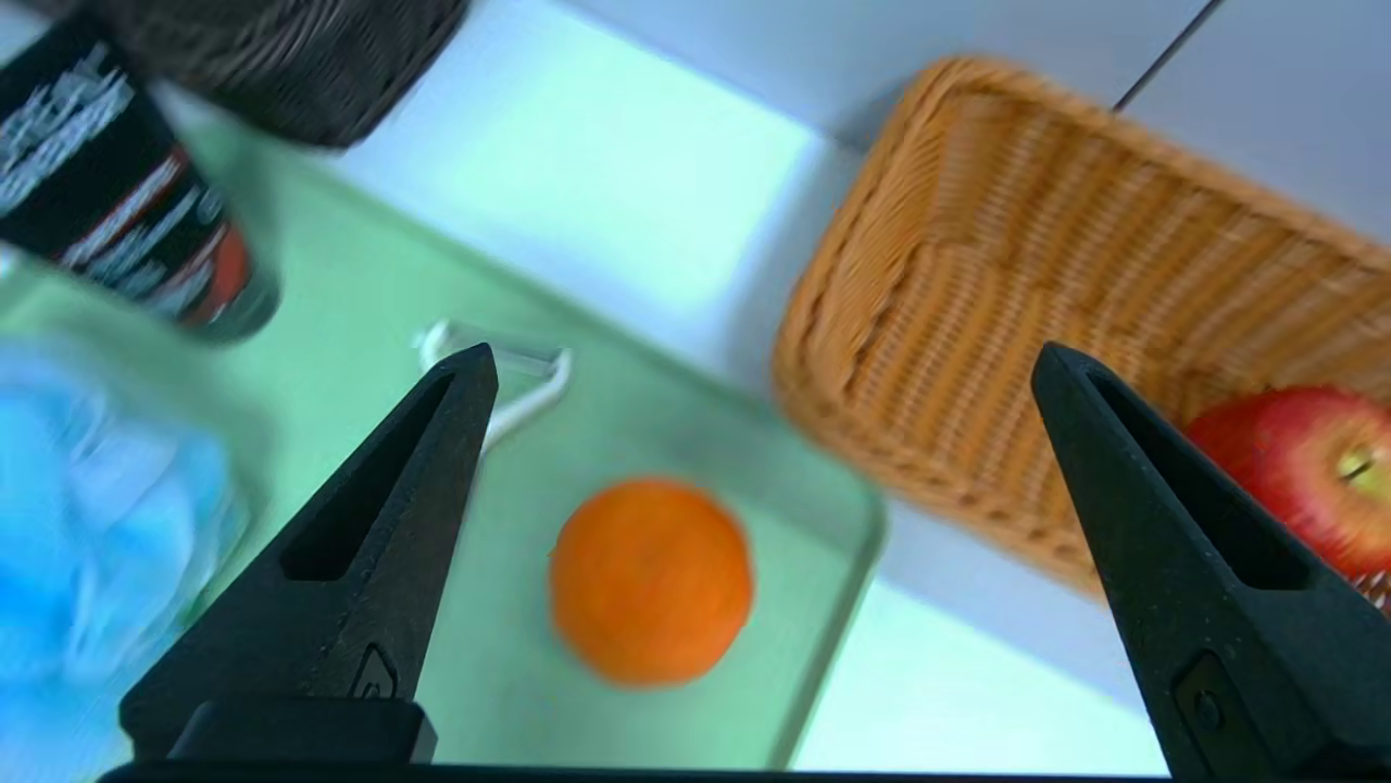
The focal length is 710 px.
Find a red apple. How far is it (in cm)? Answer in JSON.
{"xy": [1305, 477], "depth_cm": 25.4}
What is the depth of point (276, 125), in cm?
31.1
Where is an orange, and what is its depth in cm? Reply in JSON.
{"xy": [650, 581], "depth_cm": 22.1}
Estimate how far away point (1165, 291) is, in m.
0.334
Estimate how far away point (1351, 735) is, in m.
0.061
